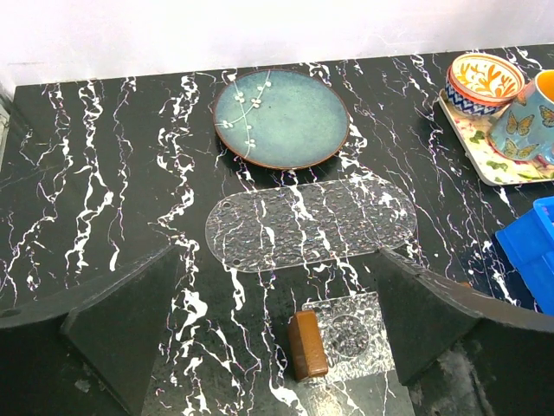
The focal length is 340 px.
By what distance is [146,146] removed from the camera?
1.658 ft

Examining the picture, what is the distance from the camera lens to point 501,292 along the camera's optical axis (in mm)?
439

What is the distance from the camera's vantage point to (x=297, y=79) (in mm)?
578

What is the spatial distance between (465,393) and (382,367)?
0.341 meters

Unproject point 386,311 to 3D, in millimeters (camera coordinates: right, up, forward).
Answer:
(42, -39, 131)

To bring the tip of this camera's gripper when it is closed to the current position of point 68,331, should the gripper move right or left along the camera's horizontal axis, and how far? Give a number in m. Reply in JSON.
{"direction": "left", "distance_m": 0.044}

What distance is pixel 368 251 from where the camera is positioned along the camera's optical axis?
0.451 metres

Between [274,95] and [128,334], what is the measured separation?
0.523 m

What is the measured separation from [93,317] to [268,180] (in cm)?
42.0

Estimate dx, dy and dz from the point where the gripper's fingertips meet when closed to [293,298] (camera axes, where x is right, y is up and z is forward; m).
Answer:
(0.020, -0.087, 0.262)

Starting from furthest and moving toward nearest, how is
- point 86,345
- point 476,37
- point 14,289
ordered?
1. point 476,37
2. point 14,289
3. point 86,345

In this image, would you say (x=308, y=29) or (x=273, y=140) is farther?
(x=308, y=29)

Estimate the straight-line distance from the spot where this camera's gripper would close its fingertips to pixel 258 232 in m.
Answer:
0.302

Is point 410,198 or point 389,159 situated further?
point 389,159

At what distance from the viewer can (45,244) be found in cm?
41.6

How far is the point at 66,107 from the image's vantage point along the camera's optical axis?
52.9 centimetres

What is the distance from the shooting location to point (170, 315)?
1.272 ft

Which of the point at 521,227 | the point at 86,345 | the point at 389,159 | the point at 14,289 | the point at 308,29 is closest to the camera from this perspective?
the point at 86,345

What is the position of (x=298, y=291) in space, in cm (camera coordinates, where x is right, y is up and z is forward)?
(2.5, -9.9, 41.6)

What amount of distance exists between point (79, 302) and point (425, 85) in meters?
0.696

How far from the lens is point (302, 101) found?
56.6 centimetres

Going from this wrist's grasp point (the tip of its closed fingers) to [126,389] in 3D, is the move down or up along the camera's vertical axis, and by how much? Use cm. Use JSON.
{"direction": "down", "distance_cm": 3.4}

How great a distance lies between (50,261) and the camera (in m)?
0.406

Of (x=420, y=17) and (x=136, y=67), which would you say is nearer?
(x=136, y=67)

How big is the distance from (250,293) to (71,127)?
375mm

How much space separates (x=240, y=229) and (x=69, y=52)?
15.40 inches

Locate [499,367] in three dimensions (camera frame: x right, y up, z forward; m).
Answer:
(0.043, -0.030, 0.065)
